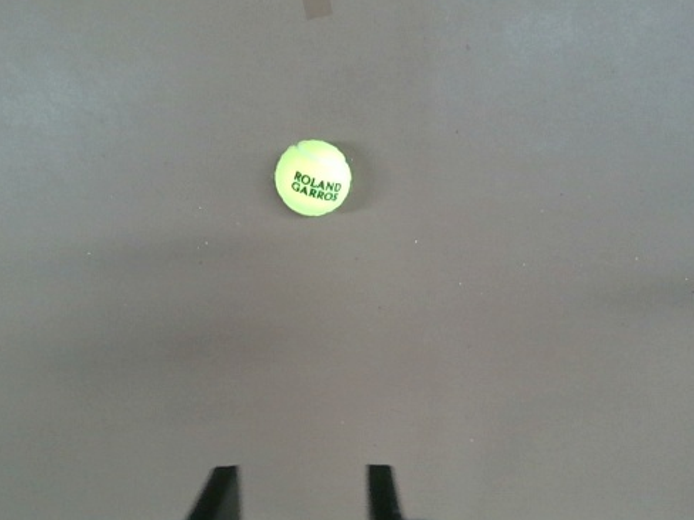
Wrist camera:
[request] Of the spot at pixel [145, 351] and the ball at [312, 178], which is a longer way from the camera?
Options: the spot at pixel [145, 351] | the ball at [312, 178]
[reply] the spot at pixel [145, 351]
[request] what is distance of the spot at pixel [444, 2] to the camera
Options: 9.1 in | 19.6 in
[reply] 19.6 in
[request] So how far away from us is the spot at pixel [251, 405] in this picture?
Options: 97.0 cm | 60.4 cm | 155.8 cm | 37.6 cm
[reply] 60.4 cm
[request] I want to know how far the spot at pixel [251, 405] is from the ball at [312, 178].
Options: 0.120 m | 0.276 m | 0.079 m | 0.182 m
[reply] 0.276 m
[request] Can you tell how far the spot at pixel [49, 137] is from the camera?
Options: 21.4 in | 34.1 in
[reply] 21.4 in
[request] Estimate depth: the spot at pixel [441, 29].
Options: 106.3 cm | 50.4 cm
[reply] 50.4 cm
